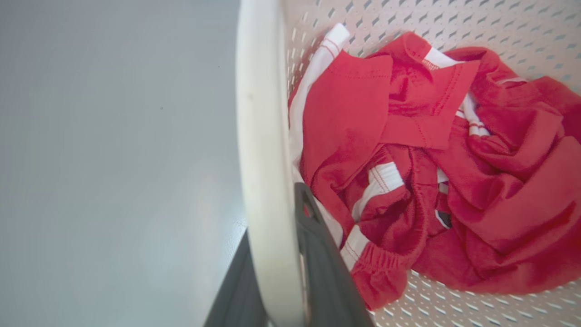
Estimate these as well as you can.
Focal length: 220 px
viewer distance to the spot at (230, 159): 21.3cm.
the spot at (86, 237) camera range: 19.8cm.
the spot at (361, 129) z distance from camera: 16.9cm.
range the spot at (57, 146) to the spot at (230, 151): 16.2cm.
sensor-to-spot at (57, 146) distance: 19.8cm.
the spot at (230, 151) depth from viewpoint: 21.3cm.
the spot at (411, 36) distance from lens: 17.9cm.
depth reading for the spot at (433, 47): 19.6cm.
